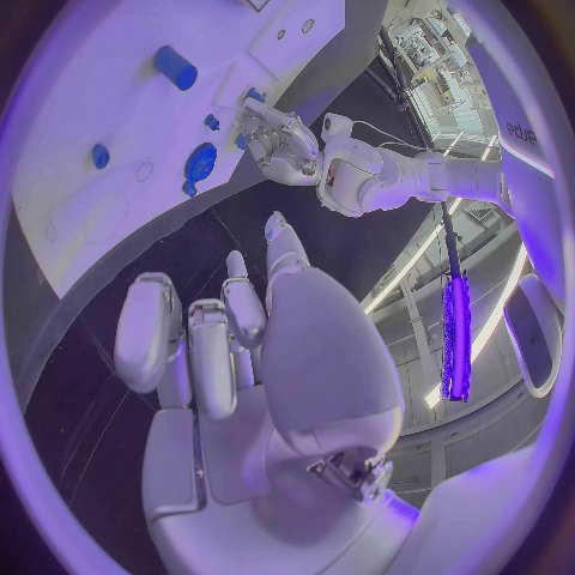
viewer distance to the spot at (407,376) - 2.1 m
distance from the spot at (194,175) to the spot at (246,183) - 0.4 m
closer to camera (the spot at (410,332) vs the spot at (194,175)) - the spot at (194,175)
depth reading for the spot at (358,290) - 1.2 m
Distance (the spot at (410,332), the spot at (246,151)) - 3.0 m
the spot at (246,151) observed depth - 0.3 m
